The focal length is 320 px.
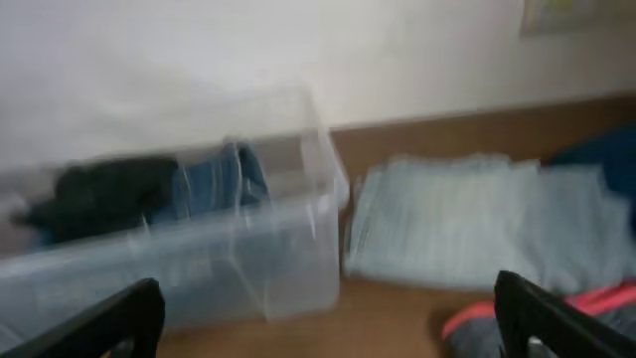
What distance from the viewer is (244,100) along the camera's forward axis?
436 mm

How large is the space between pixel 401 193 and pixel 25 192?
27.42 inches

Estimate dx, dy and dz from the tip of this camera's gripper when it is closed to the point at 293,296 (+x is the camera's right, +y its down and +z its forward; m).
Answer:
(-0.019, 0.072, 0.195)

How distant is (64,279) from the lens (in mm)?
231

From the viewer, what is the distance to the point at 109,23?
0.554 m

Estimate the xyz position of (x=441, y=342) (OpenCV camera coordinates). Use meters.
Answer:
(0.108, 0.140, 0.272)

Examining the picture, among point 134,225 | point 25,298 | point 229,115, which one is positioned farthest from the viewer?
point 229,115

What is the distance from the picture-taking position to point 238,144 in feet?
1.343

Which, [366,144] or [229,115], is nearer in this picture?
[229,115]

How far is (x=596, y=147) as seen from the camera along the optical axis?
1.337 feet

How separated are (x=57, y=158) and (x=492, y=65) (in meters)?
0.921

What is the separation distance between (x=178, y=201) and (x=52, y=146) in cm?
51.5

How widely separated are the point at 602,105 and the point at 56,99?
3.438ft

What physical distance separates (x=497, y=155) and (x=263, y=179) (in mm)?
367

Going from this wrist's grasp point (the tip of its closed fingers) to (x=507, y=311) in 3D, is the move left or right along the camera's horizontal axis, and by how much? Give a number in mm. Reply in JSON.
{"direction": "right", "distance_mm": 49}

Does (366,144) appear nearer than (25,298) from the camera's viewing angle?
No

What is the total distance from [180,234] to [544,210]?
0.341 meters

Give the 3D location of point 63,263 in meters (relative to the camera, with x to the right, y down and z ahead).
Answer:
(-0.174, 0.059, 0.220)

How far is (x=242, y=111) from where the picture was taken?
1.453 feet

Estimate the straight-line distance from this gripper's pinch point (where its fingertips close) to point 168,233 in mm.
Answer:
166

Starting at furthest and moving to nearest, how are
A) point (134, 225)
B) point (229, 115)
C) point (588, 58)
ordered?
point (588, 58), point (229, 115), point (134, 225)

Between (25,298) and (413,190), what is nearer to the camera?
(25,298)

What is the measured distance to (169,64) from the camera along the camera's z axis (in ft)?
1.942

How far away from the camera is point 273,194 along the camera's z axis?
1.566 ft

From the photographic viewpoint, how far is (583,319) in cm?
6.4

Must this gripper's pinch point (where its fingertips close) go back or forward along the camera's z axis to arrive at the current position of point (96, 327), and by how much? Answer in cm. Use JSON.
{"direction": "back", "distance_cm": 2.8}

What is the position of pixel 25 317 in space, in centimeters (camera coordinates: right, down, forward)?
(-23.0, 11.1, 25.4)
